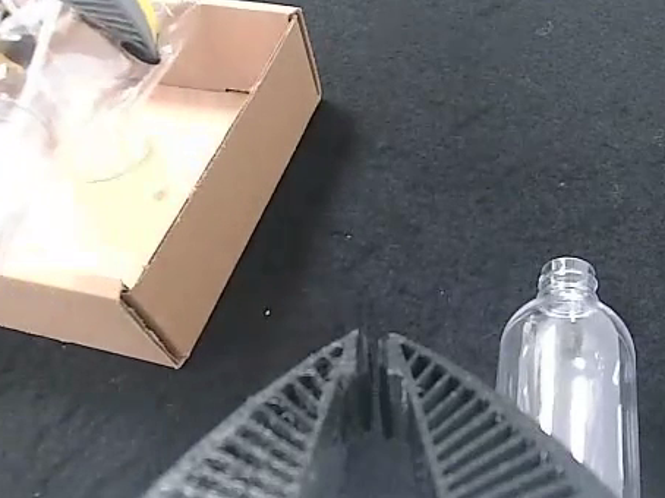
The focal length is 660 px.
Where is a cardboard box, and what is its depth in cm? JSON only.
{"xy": [117, 265], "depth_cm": 27.5}
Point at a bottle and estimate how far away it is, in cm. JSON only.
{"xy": [566, 369], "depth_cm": 19.1}
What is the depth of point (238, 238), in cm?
27.4
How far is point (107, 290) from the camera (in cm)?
20.8
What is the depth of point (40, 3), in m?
0.189
